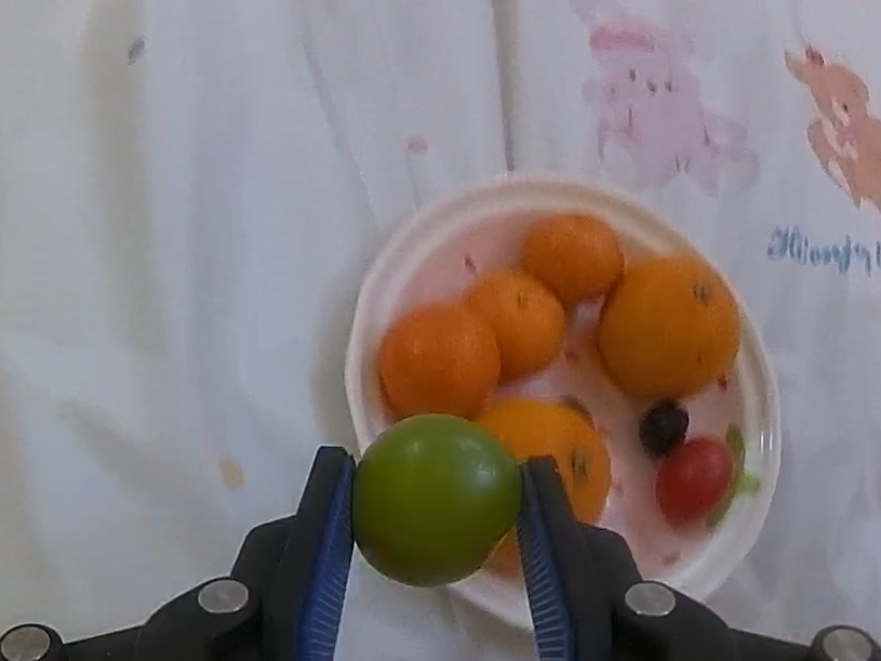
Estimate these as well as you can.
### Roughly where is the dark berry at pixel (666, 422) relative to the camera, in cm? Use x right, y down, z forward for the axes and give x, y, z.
(9.9, 5.0, 27.0)

